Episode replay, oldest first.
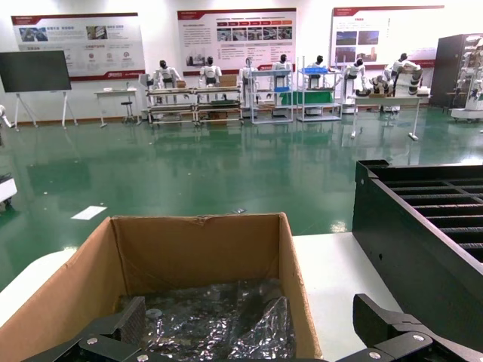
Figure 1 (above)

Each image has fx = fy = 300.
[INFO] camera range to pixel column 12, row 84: 19.1 feet
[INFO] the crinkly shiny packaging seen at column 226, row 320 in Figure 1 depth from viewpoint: 1.2 feet
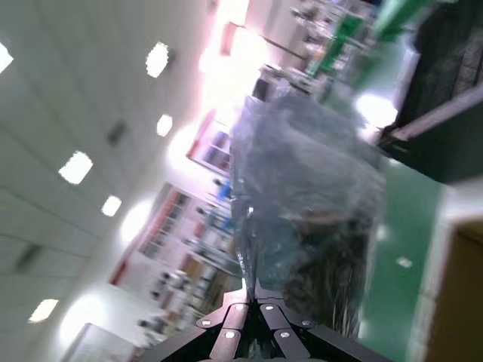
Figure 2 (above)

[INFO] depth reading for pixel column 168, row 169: 28.3 feet
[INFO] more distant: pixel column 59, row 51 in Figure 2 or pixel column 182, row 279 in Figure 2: pixel column 182, row 279 in Figure 2
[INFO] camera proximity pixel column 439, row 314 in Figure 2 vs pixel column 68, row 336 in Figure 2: pixel column 439, row 314 in Figure 2
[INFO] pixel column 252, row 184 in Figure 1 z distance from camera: 10.5 feet
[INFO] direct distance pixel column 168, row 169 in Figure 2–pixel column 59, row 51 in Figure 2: 17.0 feet
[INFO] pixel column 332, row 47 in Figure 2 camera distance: 17.5 feet
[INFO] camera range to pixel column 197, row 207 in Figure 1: 8.8 feet
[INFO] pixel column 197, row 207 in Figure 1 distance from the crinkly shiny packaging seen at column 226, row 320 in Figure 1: 7.8 feet
